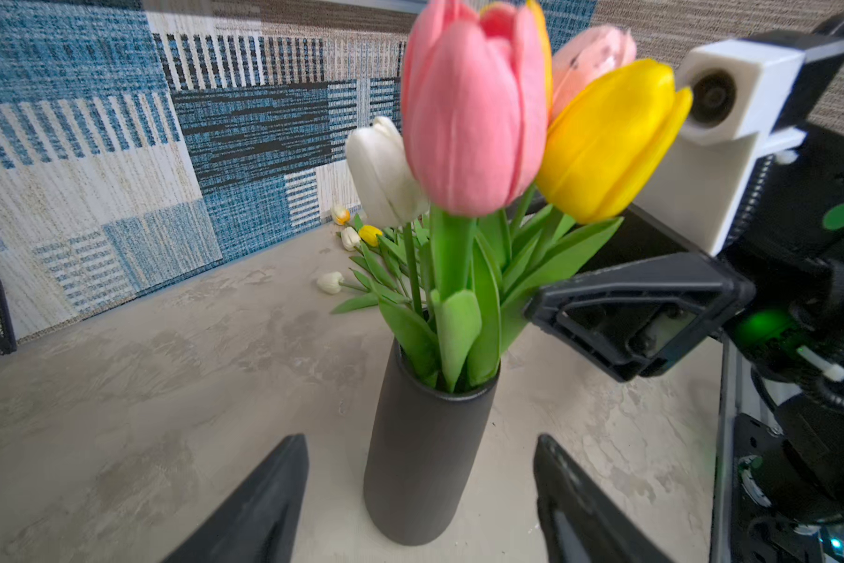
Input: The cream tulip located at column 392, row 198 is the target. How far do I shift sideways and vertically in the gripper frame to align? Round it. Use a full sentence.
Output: In the tool frame, pointing the fingers straight at the cream tulip located at column 392, row 198 calls for a shift of 1 centimeter left and 6 centimeters up.
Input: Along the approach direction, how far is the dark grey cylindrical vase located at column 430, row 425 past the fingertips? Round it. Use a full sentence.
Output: Counting only the direction the gripper points, the dark grey cylindrical vase located at column 430, row 425 is ahead of the jaw tips by 7 centimeters.
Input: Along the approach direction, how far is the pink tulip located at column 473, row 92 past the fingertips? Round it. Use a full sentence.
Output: Counting only the direction the gripper points, the pink tulip located at column 473, row 92 is ahead of the jaw tips by 2 centimeters.
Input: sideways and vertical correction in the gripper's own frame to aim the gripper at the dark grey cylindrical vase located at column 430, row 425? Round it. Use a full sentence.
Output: To line the gripper up with the dark grey cylindrical vase located at column 430, row 425 in its own frame, it should move 1 centimeter right and 7 centimeters down.
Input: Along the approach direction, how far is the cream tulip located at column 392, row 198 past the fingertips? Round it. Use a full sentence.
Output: Counting only the direction the gripper points, the cream tulip located at column 392, row 198 is ahead of the jaw tips by 6 centimeters.
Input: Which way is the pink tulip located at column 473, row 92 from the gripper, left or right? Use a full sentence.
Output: In the photo, the pink tulip located at column 473, row 92 is found to the right of the gripper.
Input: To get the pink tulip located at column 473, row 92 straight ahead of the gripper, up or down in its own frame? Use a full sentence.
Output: In gripper coordinates, the vertical direction toward the pink tulip located at column 473, row 92 is up.
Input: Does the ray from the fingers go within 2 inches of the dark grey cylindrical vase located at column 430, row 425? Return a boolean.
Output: False
